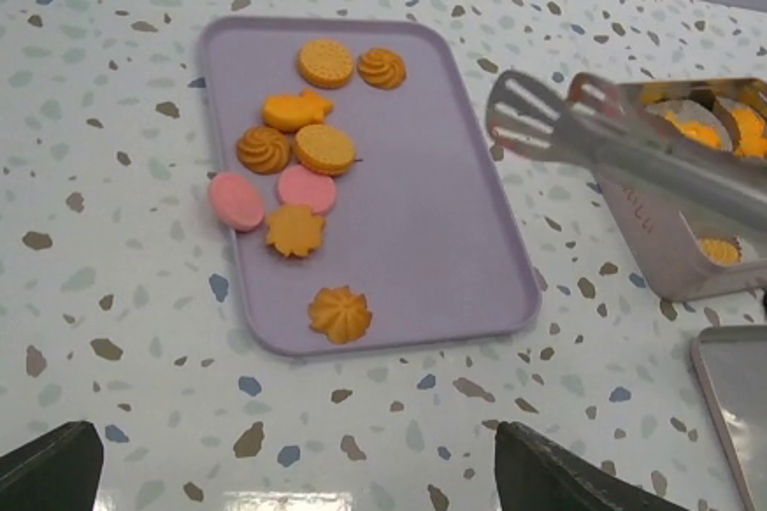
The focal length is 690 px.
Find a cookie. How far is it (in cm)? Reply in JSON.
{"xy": [323, 60], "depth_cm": 56.3}
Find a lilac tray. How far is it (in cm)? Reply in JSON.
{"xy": [420, 229], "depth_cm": 52.0}
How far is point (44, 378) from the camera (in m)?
0.41
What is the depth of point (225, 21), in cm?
57.0
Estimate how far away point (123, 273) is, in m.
0.45
